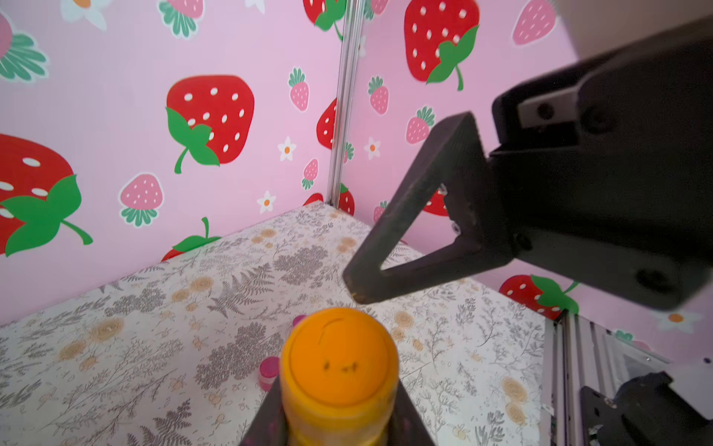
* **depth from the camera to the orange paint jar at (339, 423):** 2 inches.
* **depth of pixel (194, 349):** 15 inches.
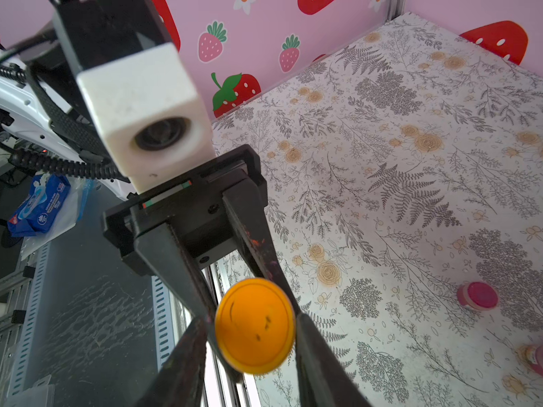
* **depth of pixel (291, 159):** 21 inches.
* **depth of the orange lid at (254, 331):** 3 inches.
